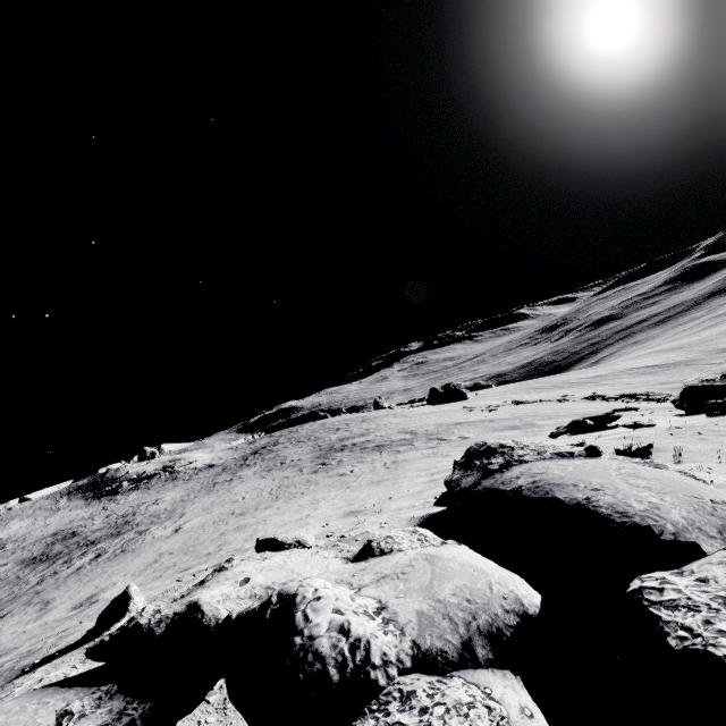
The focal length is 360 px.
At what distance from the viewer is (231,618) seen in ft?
4.77

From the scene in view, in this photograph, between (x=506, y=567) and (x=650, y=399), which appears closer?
(x=506, y=567)

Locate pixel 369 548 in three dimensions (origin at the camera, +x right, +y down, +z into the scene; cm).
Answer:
(4, 109, 214)

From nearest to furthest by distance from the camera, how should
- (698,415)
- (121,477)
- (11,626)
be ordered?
(698,415) → (11,626) → (121,477)

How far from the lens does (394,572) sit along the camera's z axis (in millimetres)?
1751

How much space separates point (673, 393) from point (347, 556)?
37.4 meters

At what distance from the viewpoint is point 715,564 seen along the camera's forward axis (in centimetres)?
156

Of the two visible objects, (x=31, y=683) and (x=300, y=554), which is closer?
(x=300, y=554)

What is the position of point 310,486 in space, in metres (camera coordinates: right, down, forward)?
(-2.46, 5.75, 16.95)

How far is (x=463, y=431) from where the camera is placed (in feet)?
66.1

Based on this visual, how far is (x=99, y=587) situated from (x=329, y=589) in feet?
44.4

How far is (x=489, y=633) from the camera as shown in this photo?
1.31 m

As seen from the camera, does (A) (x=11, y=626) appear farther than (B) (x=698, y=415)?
Yes

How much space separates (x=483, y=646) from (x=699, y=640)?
2.11 feet

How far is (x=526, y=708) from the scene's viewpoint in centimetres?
109

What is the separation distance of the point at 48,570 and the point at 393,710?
2813 centimetres

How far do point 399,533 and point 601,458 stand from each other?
205cm

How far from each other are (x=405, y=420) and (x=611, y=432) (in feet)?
77.6

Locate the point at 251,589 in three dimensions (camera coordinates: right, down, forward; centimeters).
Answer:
(-54, 109, 175)

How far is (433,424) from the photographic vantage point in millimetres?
25938

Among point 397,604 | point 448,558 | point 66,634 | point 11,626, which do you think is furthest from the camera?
point 11,626

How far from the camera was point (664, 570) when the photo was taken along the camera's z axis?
178 cm

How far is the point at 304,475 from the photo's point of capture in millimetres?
20594
